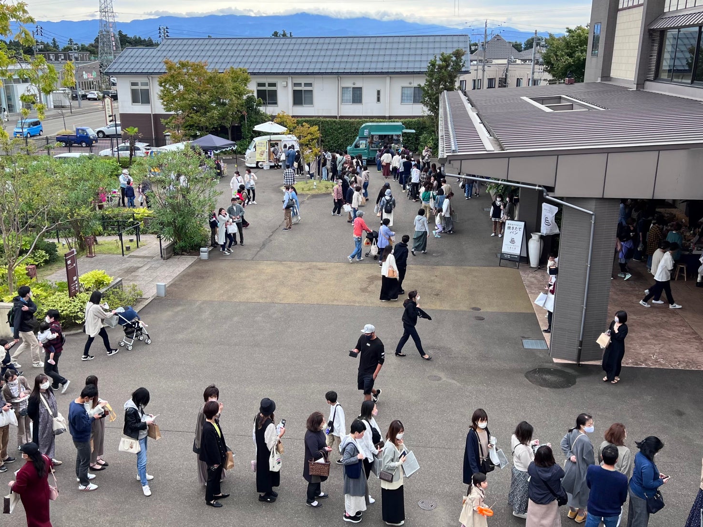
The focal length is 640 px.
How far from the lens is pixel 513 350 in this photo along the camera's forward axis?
12.6 metres

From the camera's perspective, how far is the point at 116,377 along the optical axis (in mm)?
11253

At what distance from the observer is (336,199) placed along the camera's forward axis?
2403cm

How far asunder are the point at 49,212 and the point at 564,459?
47.6ft

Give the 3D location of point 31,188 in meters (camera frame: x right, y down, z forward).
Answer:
(-7.37, -1.74, 14.51)

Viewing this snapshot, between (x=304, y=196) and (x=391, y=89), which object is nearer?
(x=304, y=196)

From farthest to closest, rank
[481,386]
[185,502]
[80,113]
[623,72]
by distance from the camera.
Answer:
[80,113] → [623,72] → [481,386] → [185,502]

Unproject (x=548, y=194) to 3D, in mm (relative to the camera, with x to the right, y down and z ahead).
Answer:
(3339, -1173, 11092)

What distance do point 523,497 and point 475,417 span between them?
3.60ft

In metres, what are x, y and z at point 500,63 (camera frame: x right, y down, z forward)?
(17.38, -23.40, 76.32)

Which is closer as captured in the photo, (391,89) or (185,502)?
(185,502)

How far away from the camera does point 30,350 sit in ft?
39.4

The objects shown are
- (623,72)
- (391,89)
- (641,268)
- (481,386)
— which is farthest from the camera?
(391,89)

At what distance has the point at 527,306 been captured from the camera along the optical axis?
14903 mm

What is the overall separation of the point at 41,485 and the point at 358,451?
3.41m

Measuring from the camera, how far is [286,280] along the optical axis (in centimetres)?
1678

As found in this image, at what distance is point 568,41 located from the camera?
37943 millimetres

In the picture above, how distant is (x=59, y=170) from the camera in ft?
59.9

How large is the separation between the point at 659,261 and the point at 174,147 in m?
20.4

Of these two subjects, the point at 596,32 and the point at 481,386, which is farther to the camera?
the point at 596,32

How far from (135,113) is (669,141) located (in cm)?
4009

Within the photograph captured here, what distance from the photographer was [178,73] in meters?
35.4

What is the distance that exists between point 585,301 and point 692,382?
6.98ft
